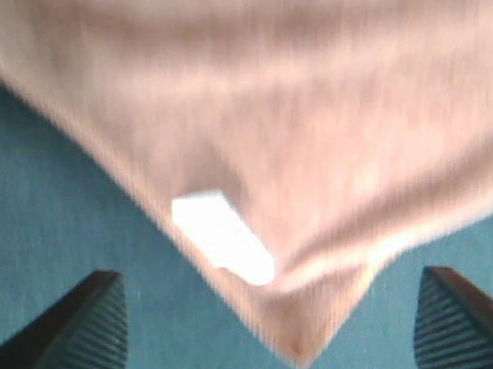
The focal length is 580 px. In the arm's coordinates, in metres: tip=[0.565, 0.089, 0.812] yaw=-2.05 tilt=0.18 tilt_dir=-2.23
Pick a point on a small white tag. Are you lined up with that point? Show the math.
Small white tag: pixel (205, 216)
Where the gripper would land: (223, 159)
Error right in the picture: about -0.006 m
Error up in the picture: about -0.021 m
Picture right, in the arm's axes = (cos(yaw), sin(yaw)) = (cos(-2.05), sin(-2.05)) = (-0.461, -0.887)
Picture up, in the arm's axes = (-sin(yaw), cos(yaw)) = (0.887, -0.461)
Move = error right * picture right + error up * picture up = -0.006 * (-0.461, -0.887) + (-0.021) * (0.887, -0.461) = (-0.016, 0.015) m
Goal = tip + move = (0.565, 0.089) + (-0.016, 0.015) = (0.549, 0.104) m
Length of the move = sqrt((-0.016)^2 + 0.015^2) = 0.022 m
Lined up (within 0.02 m)? 0.022 >= 0.02, so no
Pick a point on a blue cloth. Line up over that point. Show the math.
Blue cloth: pixel (8, 214)
Where the gripper would land: (223, 159)
Error right in the picture: about -0.070 m
Error up in the picture: about -0.016 m
Picture right, in the arm's axes = (cos(yaw), sin(yaw)) = (cos(-2.05), sin(-2.05)) = (-0.461, -0.887)
Picture up, in the arm's axes = (-sin(yaw), cos(yaw)) = (0.887, -0.461)
Move = error right * picture right + error up * picture up = -0.070 * (-0.461, -0.887) + (-0.016) * (0.887, -0.461) = (0.018, 0.069) m
Goal = tip + move = (0.565, 0.089) + (0.018, 0.069) = (0.583, 0.158) m
Length of the move = sqrt(0.018^2 + 0.069^2) = 0.071 m
Already lined up (within 0.02 m)? 0.071 >= 0.02, so no
